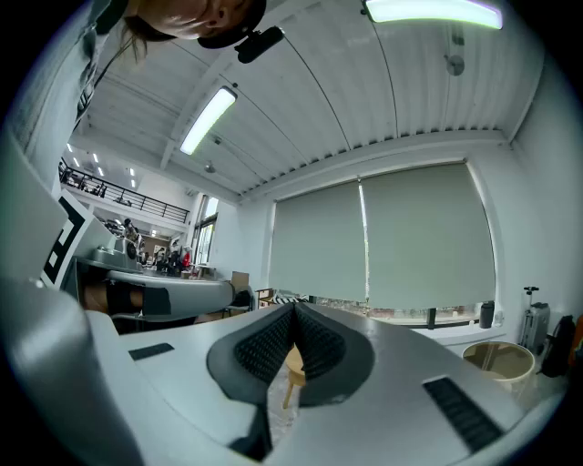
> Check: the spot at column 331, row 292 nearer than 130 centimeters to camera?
no
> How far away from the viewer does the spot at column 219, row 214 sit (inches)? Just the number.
166.0
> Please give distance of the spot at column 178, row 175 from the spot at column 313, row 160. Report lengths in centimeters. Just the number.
284.5
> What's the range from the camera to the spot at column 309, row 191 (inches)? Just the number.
101.6
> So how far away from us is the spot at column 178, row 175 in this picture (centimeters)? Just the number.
231.8
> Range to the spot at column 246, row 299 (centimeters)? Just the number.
230.6
